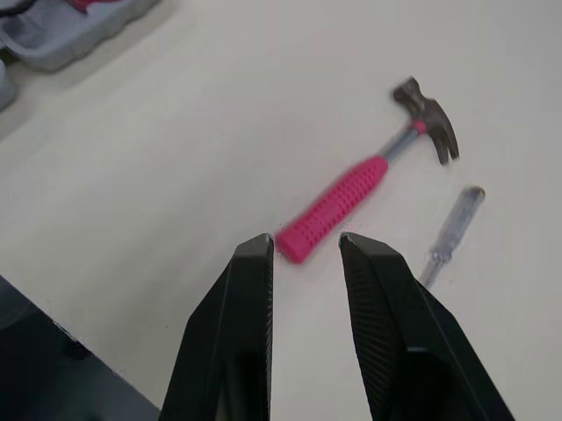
How much distance separates the camera from point x=56, y=131 (cm)? Reply in plain English. Point x=56, y=131 sits 20.6 centimeters from the camera.
How much distance separates the camera from point x=23, y=68 (cm)? Reply in plain English. Point x=23, y=68 sits 20.9 centimeters from the camera.
How much distance separates the camera from point x=175, y=231 (cm)? Reply in plain English. Point x=175, y=231 sits 20.9 centimeters from the camera.
How much distance separates the camera from point x=109, y=197 (cm)? Reply in plain English. Point x=109, y=197 sits 20.4 centimeters from the camera.
